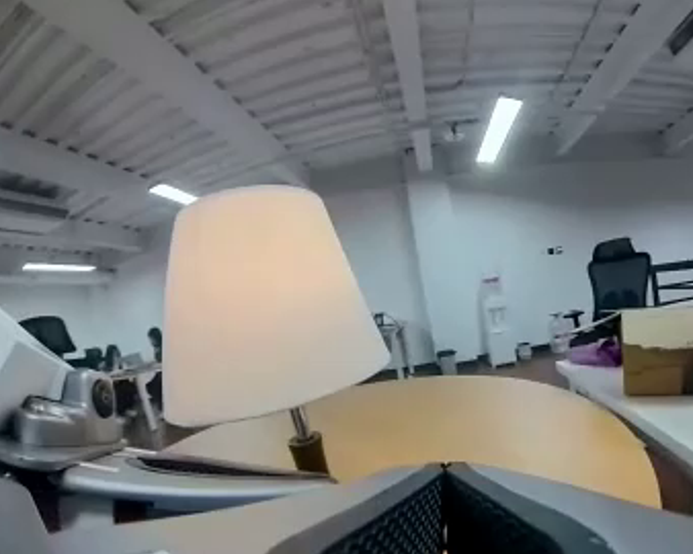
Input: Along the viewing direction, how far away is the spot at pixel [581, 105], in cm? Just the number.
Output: 247.4
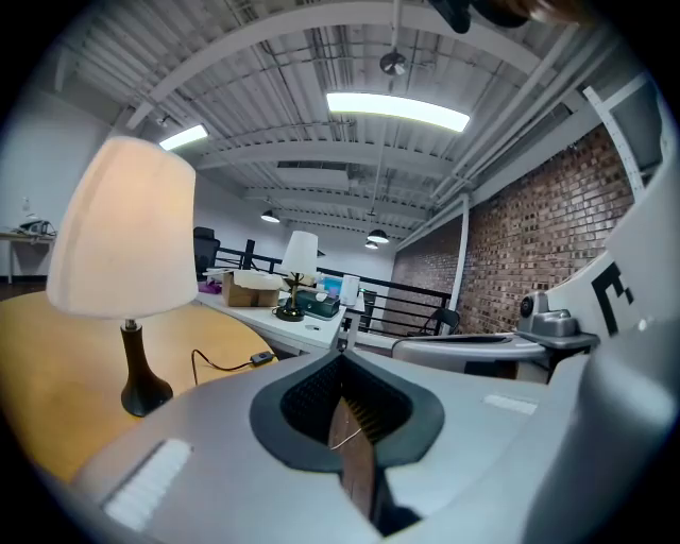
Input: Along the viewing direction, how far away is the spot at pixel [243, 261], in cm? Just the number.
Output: 347.1
